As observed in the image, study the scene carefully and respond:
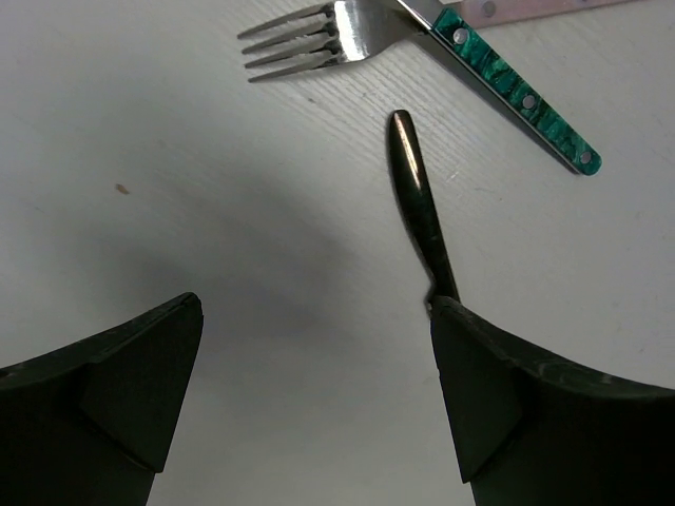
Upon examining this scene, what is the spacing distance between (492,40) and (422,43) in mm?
34

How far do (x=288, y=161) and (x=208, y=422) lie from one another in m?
0.160

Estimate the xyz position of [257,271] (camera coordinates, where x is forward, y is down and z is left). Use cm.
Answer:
(22.0, 0.8, 3.8)

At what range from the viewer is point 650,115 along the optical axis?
0.214 meters

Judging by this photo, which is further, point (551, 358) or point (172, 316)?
point (172, 316)

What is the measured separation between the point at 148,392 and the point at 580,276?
0.235 metres

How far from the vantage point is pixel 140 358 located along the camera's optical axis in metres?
0.103

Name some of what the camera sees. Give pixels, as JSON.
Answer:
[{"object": "pale pink handle", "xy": [527, 8]}]

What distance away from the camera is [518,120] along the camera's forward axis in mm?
209

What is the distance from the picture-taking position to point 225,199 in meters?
0.207

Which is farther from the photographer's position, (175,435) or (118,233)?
(175,435)

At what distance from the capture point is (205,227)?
0.690ft

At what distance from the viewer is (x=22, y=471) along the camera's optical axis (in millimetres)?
67

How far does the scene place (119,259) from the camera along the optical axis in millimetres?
211

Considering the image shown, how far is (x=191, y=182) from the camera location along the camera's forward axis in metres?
0.203

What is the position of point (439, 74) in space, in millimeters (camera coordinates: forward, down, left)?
(198, -88, -53)

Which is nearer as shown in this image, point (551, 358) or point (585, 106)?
point (551, 358)

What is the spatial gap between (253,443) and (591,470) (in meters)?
0.226
